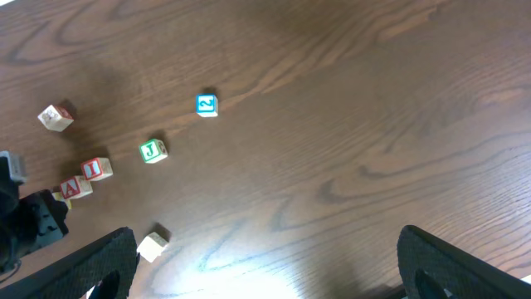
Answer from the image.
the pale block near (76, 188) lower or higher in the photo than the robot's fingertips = higher
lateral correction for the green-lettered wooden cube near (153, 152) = left by 17.6 cm
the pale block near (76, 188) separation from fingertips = 44.6 cm
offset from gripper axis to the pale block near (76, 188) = left by 29.9 cm and down by 16.3 cm
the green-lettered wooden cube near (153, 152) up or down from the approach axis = down
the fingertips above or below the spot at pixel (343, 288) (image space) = above
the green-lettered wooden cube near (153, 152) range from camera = 42.8 cm
